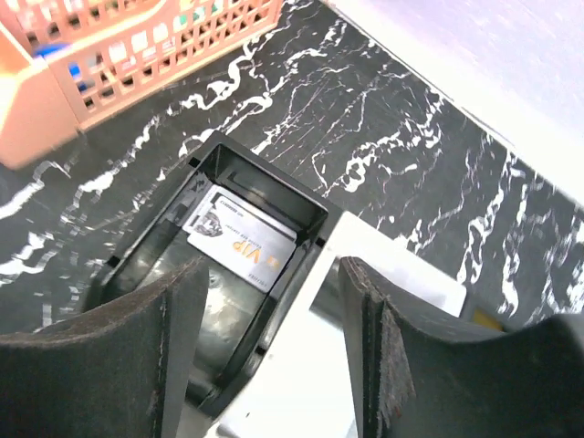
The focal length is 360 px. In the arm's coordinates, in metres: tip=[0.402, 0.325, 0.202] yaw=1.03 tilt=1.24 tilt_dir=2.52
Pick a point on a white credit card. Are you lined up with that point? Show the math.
White credit card: at (242, 237)
Spot straight below the gripper: (233, 311)
Offset right in the picture: about 0.004 m
Offset up in the picture: about 0.065 m
Picture right, in the arm's axes = (cos(yaw), sin(yaw)) = (cos(1.03), sin(1.03)) = (0.515, 0.857)
Picture up, in the arm's axes = (-sin(yaw), cos(yaw)) = (-0.857, 0.515)
Move = offset right * picture right + offset up * picture up = 0.004 * (0.515, 0.857) + 0.065 * (-0.857, 0.515) = (-0.054, 0.037) m
New position = tip + move = (0.402, 0.325) + (-0.054, 0.037) = (0.348, 0.362) m
Length of the move = sqrt((-0.054)^2 + 0.037^2) = 0.065 m
Lined up (within 0.02 m)? 0.065 >= 0.02, so no
